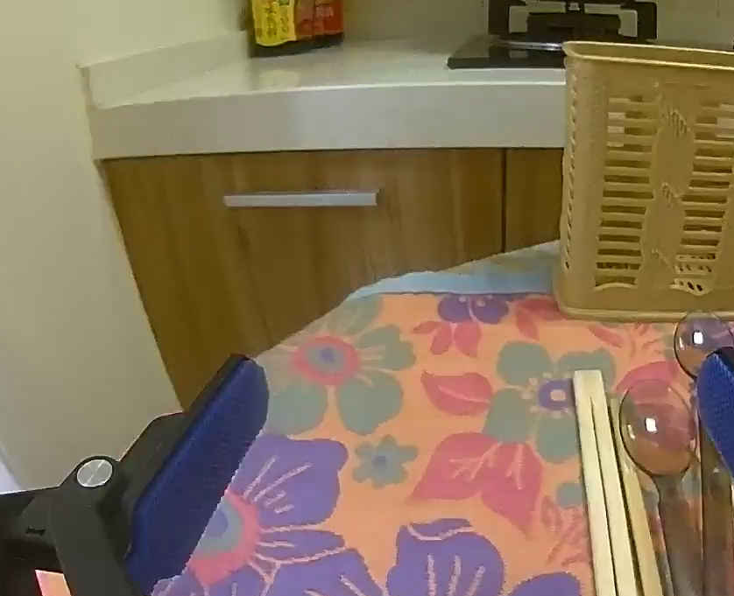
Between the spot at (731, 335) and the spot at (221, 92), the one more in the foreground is the spot at (731, 335).
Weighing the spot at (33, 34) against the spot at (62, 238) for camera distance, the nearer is the spot at (33, 34).
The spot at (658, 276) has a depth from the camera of 10.4in.
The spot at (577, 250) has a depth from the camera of 10.7in.
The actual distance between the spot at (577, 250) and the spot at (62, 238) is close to 17.8in.
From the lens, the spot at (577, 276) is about 11.0in away.
